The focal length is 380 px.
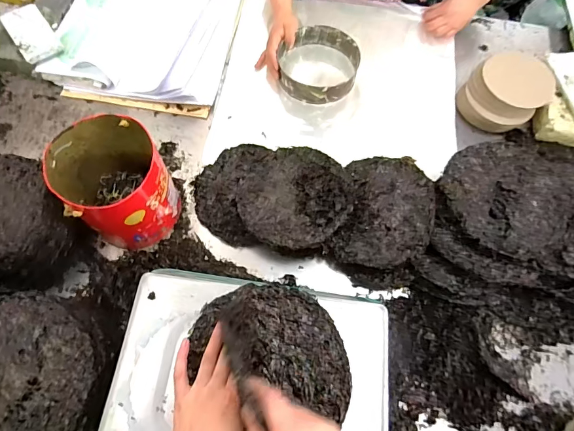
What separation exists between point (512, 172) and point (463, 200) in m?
0.103

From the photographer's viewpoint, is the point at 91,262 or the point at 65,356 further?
the point at 91,262

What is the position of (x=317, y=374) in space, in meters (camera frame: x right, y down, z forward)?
(0.035, 0.187, 0.457)

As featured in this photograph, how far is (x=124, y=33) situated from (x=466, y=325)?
2.982 feet

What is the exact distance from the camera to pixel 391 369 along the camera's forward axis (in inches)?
24.99

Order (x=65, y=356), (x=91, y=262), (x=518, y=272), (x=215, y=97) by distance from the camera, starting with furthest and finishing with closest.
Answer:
(x=215, y=97) > (x=91, y=262) > (x=518, y=272) > (x=65, y=356)

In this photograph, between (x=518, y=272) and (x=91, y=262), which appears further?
(x=91, y=262)

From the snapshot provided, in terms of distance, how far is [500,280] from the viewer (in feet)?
1.988

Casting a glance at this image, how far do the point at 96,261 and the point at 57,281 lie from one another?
7.1 cm

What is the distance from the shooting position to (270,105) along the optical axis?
0.886m

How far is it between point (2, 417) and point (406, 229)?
59.7 centimetres

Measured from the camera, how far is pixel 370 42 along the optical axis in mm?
1107

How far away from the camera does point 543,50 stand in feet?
3.069

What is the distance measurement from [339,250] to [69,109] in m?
0.655

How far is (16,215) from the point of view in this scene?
0.563 meters

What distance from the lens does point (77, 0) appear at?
0.871 meters

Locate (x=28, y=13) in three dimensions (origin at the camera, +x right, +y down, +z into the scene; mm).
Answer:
(-584, -456, 827)

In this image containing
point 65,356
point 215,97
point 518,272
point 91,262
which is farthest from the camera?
point 215,97

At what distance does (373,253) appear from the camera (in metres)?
0.647

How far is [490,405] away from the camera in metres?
0.620

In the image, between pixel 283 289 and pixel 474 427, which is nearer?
pixel 283 289

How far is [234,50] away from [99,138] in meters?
0.412

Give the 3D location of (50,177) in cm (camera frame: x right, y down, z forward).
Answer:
(-35.9, -5.7, 56.4)
